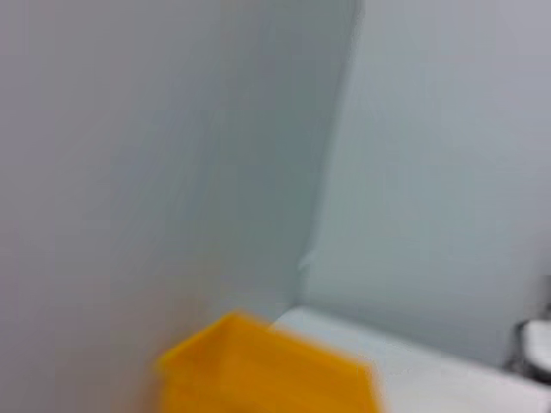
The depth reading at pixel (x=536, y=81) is 32.5 inches.
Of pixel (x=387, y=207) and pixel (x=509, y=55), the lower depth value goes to pixel (x=509, y=55).
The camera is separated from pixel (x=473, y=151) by 35.2 inches.
